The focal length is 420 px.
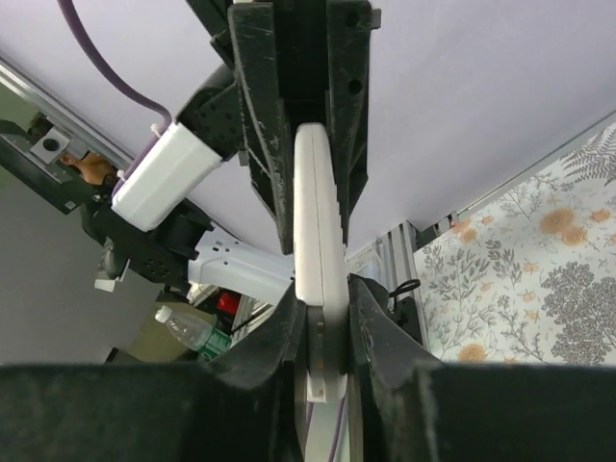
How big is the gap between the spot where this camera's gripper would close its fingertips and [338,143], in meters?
0.083

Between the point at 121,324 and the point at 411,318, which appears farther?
the point at 121,324

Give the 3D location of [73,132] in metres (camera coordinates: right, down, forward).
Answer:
(-0.425, -0.179, 0.778)

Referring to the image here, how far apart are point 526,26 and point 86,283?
2.287 meters

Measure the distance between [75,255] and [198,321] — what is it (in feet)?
5.479

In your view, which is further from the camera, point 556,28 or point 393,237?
point 393,237

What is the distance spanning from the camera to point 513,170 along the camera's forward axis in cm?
73.3

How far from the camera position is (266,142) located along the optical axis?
0.673 ft

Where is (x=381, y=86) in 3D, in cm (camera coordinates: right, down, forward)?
(12.2, -23.8, 68.1)

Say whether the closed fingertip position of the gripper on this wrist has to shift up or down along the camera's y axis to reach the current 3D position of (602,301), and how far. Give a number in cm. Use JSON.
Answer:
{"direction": "down", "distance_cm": 5.6}

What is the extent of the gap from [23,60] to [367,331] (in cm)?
86.3

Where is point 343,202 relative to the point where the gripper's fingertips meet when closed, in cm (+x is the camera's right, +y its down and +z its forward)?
(1.0, -3.4, 5.6)

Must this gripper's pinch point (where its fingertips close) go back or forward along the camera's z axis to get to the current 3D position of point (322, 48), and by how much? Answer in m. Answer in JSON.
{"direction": "forward", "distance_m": 0.071}

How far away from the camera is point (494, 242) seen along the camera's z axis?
0.608m

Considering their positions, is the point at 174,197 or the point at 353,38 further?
the point at 174,197

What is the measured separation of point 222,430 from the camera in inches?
1.36

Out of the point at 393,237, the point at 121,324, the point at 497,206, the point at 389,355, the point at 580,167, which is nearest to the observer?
the point at 389,355

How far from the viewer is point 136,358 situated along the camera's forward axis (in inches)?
89.81

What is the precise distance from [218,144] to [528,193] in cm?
48.5

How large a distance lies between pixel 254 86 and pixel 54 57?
684mm

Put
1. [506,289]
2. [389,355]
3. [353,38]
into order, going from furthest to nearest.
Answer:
[506,289] → [353,38] → [389,355]

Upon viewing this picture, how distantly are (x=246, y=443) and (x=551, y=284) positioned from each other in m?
0.541

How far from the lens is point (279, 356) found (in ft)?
0.259

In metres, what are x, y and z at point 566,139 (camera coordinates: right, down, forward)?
(0.429, -0.153, 0.665)

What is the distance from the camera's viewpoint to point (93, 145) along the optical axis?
0.788 meters

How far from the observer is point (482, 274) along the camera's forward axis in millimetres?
583

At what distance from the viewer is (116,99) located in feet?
2.462
